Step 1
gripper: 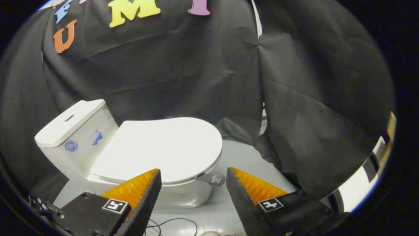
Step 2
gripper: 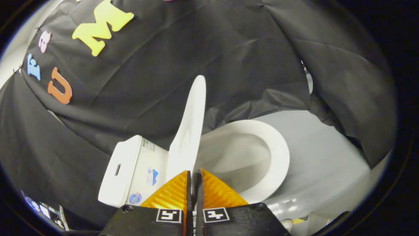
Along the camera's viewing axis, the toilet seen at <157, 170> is 0.506 m out.
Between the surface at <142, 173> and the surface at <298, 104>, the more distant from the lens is the surface at <298, 104>.
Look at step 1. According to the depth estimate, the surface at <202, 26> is 0.766 m from the camera.
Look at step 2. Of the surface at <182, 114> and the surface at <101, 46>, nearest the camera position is the surface at <101, 46>.
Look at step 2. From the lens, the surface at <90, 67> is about 0.627 m away.
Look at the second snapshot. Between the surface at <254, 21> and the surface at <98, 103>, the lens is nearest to the surface at <254, 21>.
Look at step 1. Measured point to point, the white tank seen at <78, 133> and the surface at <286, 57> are 0.999 m apart.
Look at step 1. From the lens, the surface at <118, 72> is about 0.852 m away.
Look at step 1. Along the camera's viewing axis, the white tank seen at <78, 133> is 0.308 m out.
